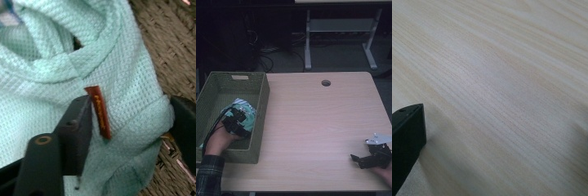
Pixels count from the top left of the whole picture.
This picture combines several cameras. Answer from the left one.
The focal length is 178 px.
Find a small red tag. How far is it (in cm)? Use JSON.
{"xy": [101, 112], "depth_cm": 9.0}
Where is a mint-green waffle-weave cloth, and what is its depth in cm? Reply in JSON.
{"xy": [24, 89], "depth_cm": 8.8}
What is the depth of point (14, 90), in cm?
8.8
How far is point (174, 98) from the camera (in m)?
0.093
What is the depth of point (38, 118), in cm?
9.3
